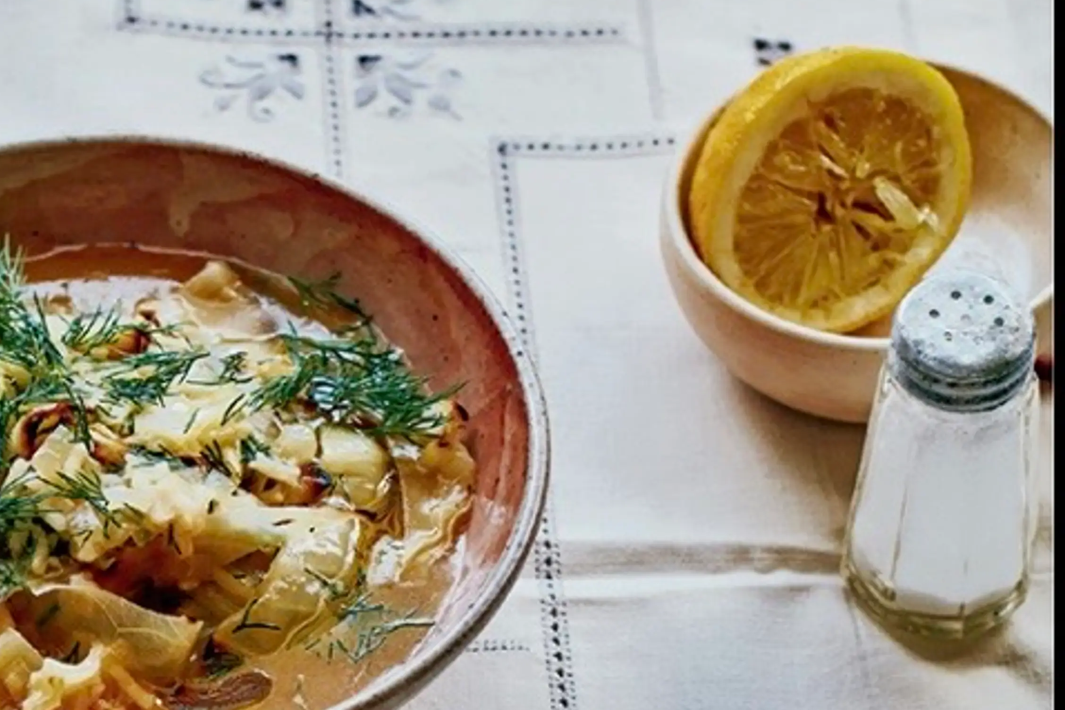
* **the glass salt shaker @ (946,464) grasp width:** 34 millimeters.
